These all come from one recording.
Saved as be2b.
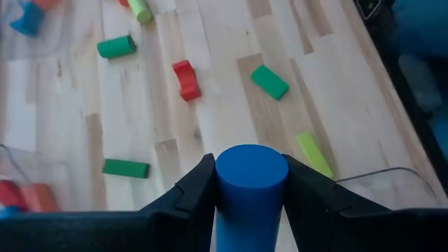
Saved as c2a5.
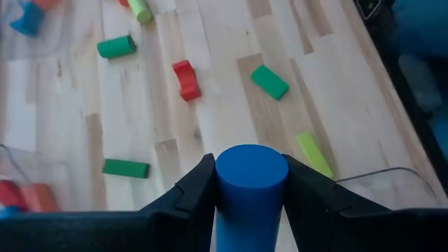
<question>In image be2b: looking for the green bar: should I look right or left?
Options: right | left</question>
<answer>left</answer>
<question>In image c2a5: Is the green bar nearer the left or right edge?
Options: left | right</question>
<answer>left</answer>
